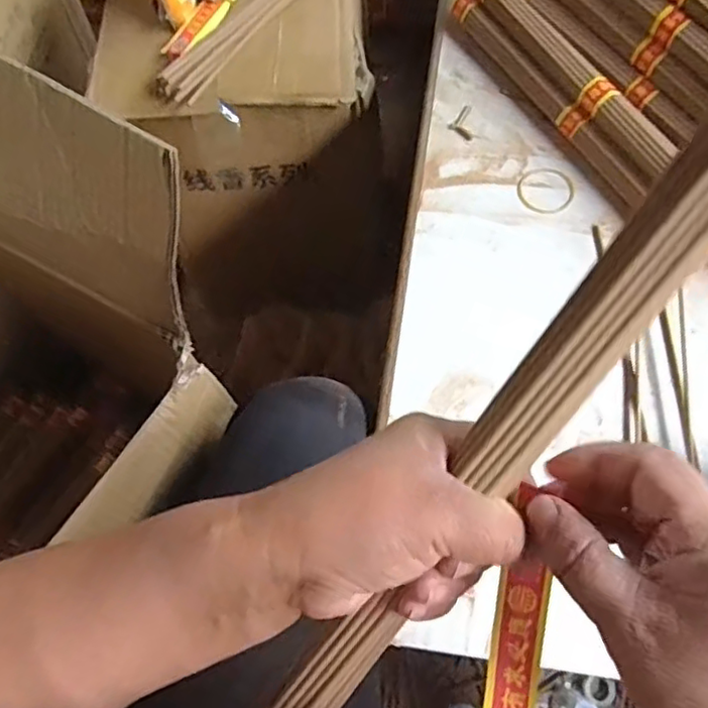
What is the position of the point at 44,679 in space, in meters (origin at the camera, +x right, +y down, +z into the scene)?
(-0.113, 0.120, 0.239)

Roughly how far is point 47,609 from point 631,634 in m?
0.206

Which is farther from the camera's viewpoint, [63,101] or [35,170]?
[35,170]

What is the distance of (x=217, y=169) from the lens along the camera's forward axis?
683 mm

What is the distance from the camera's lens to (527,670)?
0.246m

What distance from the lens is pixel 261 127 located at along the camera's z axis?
65.6 centimetres

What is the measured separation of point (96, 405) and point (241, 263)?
269mm

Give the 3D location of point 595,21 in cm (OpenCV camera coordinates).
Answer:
(19.7, -27.0, 52.6)

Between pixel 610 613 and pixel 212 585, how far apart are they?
0.452 ft

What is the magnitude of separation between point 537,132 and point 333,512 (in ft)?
1.418

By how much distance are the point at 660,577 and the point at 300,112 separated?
56.5cm

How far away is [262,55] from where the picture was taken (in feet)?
2.070

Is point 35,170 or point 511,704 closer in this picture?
point 511,704

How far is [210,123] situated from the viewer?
0.630 m

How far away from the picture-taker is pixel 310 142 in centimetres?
68.2

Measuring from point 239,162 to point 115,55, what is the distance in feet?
0.503

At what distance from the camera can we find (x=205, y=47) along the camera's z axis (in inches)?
24.46

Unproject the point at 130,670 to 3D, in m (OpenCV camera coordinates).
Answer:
(-0.085, 0.121, 0.248)

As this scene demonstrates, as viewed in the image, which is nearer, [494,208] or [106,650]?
[106,650]

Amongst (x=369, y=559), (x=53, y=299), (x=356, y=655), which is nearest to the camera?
(x=369, y=559)

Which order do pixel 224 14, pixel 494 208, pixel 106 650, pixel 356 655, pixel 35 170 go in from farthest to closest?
pixel 224 14 → pixel 494 208 → pixel 35 170 → pixel 356 655 → pixel 106 650

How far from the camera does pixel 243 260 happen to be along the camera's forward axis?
861mm

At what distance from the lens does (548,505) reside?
9.06 inches
